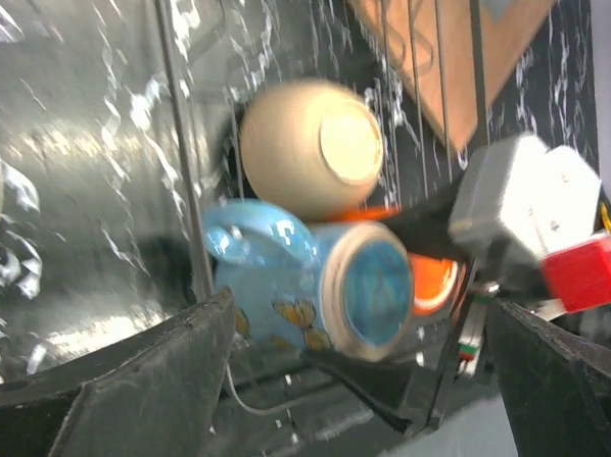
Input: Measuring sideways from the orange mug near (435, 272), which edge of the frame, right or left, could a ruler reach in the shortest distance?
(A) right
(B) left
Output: A
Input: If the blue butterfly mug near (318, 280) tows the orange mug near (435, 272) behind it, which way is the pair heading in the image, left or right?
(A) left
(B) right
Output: A
